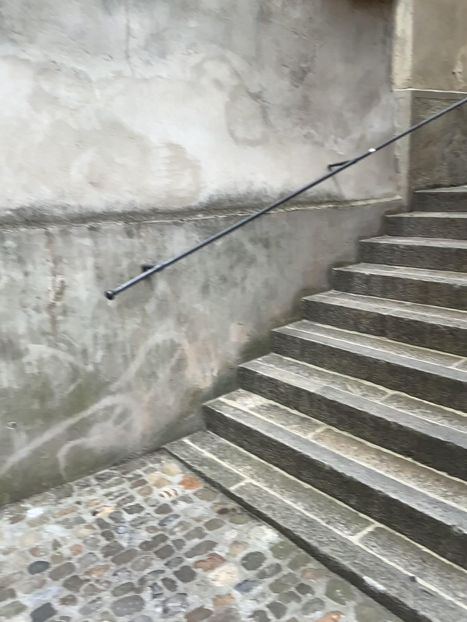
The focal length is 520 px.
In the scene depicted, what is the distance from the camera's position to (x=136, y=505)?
2.42 meters

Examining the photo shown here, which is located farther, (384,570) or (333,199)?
(333,199)

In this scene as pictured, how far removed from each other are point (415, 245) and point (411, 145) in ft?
3.59

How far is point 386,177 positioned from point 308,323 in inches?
61.2

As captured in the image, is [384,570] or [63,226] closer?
[384,570]

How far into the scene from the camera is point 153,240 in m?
2.90

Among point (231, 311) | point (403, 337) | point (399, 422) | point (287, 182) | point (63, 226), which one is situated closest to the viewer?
point (399, 422)

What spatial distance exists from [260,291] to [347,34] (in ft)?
6.72

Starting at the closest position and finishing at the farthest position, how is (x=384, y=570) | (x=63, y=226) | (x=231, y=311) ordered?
(x=384, y=570), (x=63, y=226), (x=231, y=311)

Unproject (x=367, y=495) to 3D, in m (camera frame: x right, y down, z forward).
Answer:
(0.57, 0.81, 2.20)

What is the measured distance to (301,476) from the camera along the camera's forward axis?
8.14ft

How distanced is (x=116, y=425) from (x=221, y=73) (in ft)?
7.14

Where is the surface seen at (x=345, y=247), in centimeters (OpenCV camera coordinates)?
(84, -42, 386)

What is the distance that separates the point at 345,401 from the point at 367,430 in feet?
0.63

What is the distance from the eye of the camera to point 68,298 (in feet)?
8.56

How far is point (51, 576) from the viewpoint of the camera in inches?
78.5

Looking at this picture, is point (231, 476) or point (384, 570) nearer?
point (384, 570)

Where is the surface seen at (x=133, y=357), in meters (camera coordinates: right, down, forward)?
(-0.54, 0.29, 2.87)

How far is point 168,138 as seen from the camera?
117 inches

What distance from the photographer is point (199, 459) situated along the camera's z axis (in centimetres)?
277

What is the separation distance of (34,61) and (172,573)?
2.36m

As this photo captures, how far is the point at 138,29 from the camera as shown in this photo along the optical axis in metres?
2.80

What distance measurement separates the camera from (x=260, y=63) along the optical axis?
132 inches
